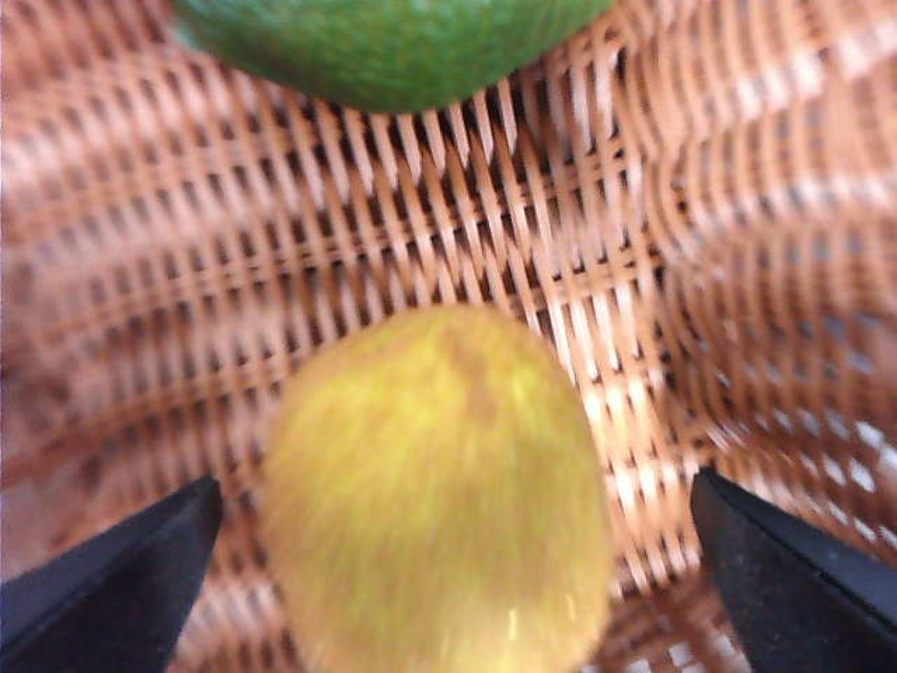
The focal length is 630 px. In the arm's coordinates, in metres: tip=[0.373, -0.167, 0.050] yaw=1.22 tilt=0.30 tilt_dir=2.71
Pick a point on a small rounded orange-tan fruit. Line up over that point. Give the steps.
Small rounded orange-tan fruit: at (443, 492)
Going straight down, the gripper lands at: (464, 490)
Offset right in the picture: about -0.003 m
Offset up in the picture: about 0.009 m
Picture right, in the arm's axes = (cos(yaw), sin(yaw)) = (cos(1.22), sin(1.22)) = (0.344, 0.939)
Picture up, in the arm's axes = (-sin(yaw), cos(yaw)) = (-0.939, 0.344)
Move = offset right * picture right + offset up * picture up = -0.003 * (0.344, 0.939) + 0.009 * (-0.939, 0.344) = (-0.009, 0.000) m
New position = tip + move = (0.373, -0.167) + (-0.009, 0.000) = (0.364, -0.167) m
Distance to move = sqrt((-0.009)^2 + 0.000^2) = 0.009 m
Lined up to begin with (within 0.02 m)? 0.009 < 0.02, so yes
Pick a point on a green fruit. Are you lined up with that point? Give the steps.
Green fruit: at (386, 42)
Going straight down, the gripper lands at: (464, 490)
Offset right in the picture: about -0.012 m
Offset up in the picture: about 0.073 m
Picture right, in the arm's axes = (cos(yaw), sin(yaw)) = (cos(1.22), sin(1.22)) = (0.344, 0.939)
Picture up, in the arm's axes = (-sin(yaw), cos(yaw)) = (-0.939, 0.344)
Move = offset right * picture right + offset up * picture up = -0.012 * (0.344, 0.939) + 0.073 * (-0.939, 0.344) = (-0.073, 0.014) m
New position = tip + move = (0.373, -0.167) + (-0.073, 0.014) = (0.300, -0.153) m
Distance to move = sqrt((-0.073)^2 + 0.014^2) = 0.074 m
Lined up (within 0.02 m)? 0.074 >= 0.02, so no
